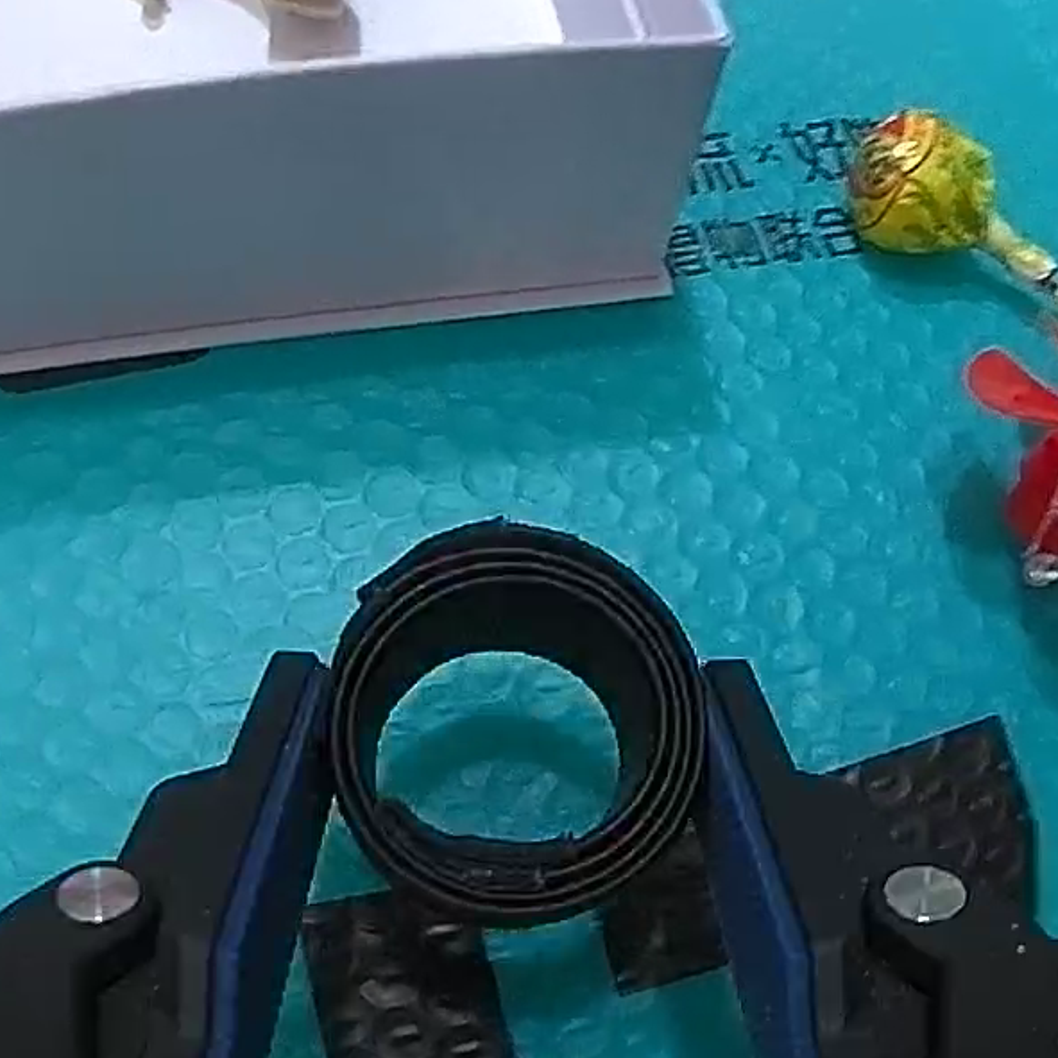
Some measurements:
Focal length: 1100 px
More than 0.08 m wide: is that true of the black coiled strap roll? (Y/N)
N.
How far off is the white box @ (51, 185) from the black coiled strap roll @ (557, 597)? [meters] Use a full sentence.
The straight-line distance between the black coiled strap roll @ (557, 597) and the white box @ (51, 185) is 0.088 m.
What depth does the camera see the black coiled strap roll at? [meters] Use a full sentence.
The depth at the black coiled strap roll is 0.117 m.
